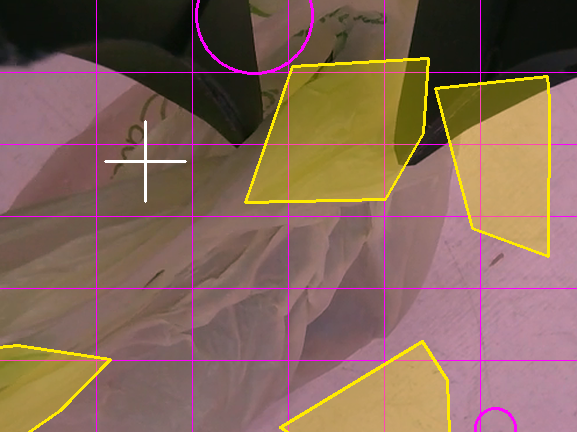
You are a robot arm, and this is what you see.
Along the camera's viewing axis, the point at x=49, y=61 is 0.322 m out.
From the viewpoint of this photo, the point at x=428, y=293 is 0.317 m away.
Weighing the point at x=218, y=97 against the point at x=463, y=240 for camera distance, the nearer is the point at x=218, y=97.
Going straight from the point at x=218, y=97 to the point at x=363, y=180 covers 0.077 m.
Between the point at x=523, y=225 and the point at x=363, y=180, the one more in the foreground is the point at x=363, y=180.
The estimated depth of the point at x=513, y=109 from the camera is 0.307 m.
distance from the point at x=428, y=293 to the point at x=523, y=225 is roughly 0.081 m
